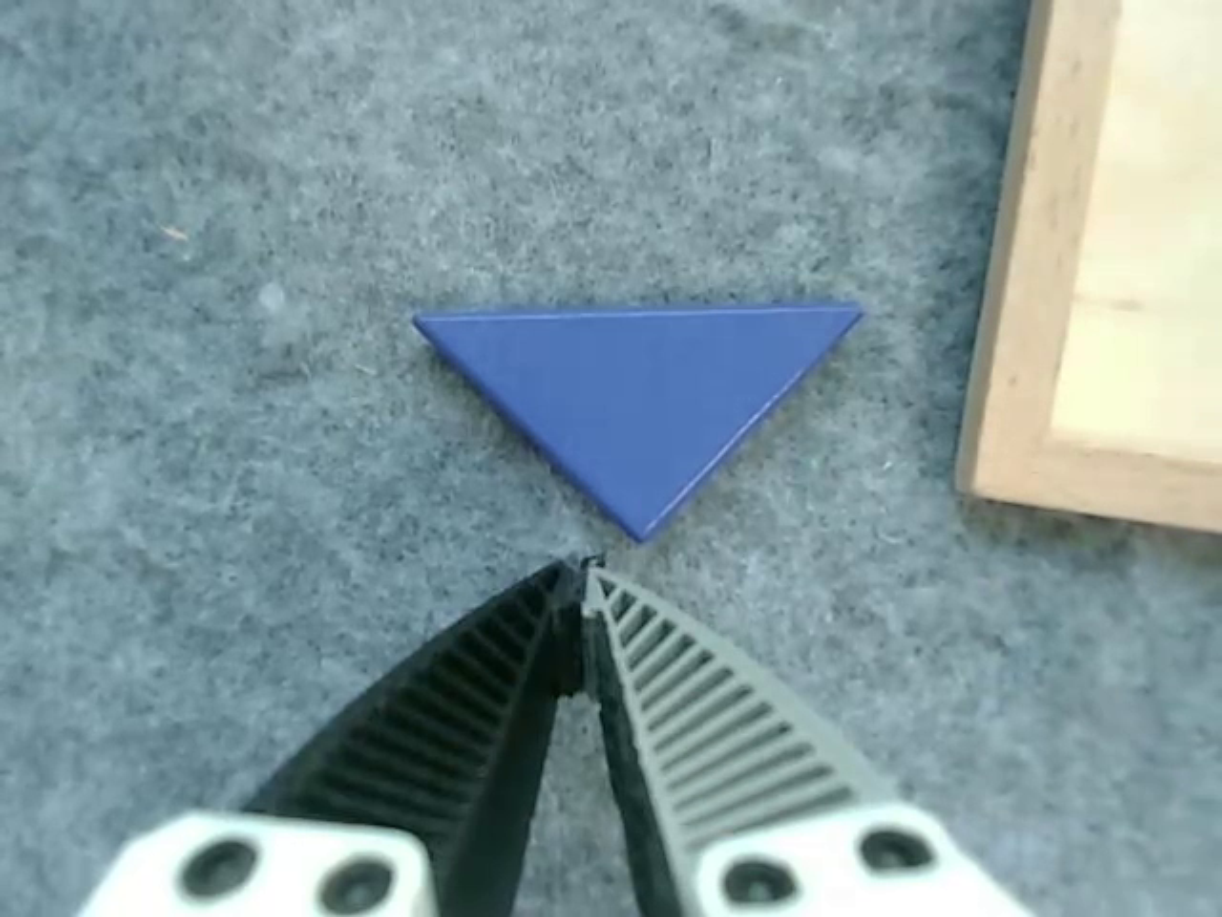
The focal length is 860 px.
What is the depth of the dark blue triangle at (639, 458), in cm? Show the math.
Physical size ~ 3.2 cm
Opposite edges: (636, 311), (641, 542)
Size in the image = sqrt((641 - 636)**2 + (542 - 311)**2) = 231 px
Depth = focal length * physical size / size in the image = 860 * 3.2 / 231 = 11.9 cm
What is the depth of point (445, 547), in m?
0.128
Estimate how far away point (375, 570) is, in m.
0.128
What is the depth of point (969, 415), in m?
0.121
